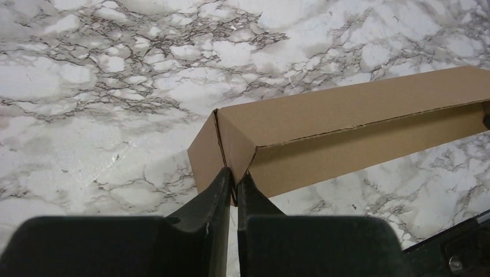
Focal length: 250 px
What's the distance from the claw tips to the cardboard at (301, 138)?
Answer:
1.7 in
